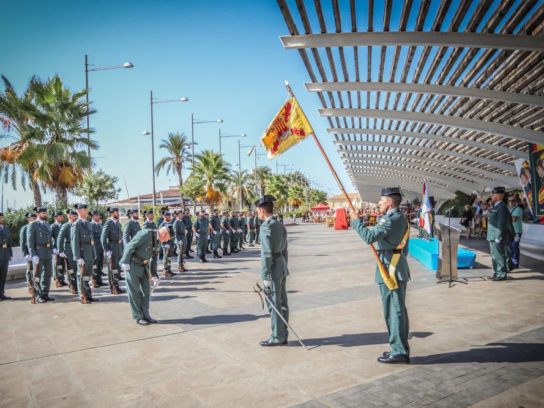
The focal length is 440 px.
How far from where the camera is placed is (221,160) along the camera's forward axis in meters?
39.4

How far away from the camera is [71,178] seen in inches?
703

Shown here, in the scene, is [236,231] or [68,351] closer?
[68,351]

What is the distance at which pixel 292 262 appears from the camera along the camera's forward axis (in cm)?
1585

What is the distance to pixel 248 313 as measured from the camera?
7.99m

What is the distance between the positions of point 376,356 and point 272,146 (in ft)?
11.4

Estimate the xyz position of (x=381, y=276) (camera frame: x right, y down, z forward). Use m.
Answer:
(1.34, 0.89, 5.38)

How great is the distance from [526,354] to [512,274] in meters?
6.44

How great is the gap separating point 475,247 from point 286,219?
37722 mm

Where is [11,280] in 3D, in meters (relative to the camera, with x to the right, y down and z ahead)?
(-8.06, 2.37, 13.66)

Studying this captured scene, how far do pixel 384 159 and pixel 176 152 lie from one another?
2288 centimetres

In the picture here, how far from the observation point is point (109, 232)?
1143 centimetres

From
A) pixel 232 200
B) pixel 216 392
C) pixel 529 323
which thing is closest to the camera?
pixel 216 392

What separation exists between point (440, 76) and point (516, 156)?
827cm

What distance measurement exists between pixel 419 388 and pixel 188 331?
12.2 ft

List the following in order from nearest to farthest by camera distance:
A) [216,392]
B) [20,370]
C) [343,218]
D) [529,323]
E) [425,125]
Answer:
[216,392], [20,370], [529,323], [425,125], [343,218]

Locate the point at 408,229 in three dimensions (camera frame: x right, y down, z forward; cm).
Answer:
(167, 31, 538)

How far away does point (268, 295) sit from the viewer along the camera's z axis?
20.0 feet

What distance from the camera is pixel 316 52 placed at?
960 cm

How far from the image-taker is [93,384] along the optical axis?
16.1ft

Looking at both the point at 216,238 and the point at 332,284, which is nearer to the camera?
the point at 332,284

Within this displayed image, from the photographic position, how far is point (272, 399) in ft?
14.1

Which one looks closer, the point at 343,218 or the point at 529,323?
the point at 529,323
